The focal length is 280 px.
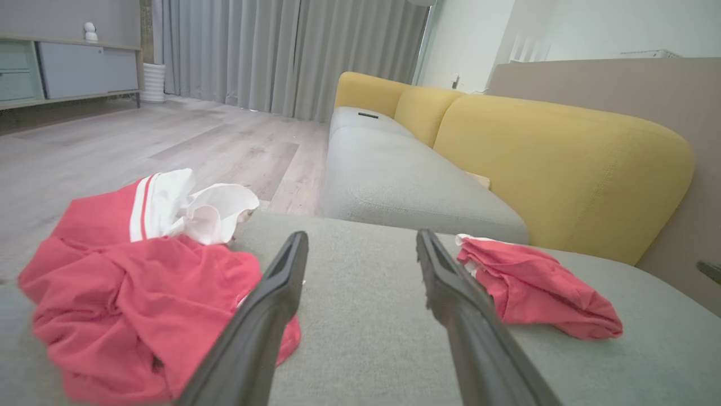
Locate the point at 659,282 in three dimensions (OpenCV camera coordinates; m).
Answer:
(0.621, 0.139, 0.540)

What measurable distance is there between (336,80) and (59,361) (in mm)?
3798

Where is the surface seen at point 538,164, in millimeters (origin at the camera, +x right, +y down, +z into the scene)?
(559, -161, 855)

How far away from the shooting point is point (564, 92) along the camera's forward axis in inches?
46.31

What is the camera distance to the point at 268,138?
93.13 inches

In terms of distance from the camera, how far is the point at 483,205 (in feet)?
2.600

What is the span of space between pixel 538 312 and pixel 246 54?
12.897 feet

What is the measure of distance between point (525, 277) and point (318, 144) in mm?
2428

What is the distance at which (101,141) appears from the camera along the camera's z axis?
1567 millimetres

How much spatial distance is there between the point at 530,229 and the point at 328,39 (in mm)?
3389

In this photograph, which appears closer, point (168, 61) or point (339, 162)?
point (339, 162)

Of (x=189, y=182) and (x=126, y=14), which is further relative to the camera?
(x=126, y=14)

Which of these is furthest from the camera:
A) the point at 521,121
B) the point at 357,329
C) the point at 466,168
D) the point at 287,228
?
the point at 466,168

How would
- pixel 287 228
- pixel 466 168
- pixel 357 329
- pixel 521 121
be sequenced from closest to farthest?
pixel 357 329 < pixel 287 228 < pixel 521 121 < pixel 466 168

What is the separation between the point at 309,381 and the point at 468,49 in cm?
253.2

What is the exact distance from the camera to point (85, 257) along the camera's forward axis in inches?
7.74

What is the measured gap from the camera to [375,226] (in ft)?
1.632

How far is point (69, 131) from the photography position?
1.584 m

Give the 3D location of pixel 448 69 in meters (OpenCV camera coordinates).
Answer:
(0.791, -1.313, 2.451)

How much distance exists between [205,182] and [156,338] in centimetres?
135.4

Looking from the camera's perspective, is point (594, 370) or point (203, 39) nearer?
point (594, 370)

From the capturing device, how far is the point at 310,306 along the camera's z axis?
0.926 ft

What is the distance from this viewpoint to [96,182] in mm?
1150
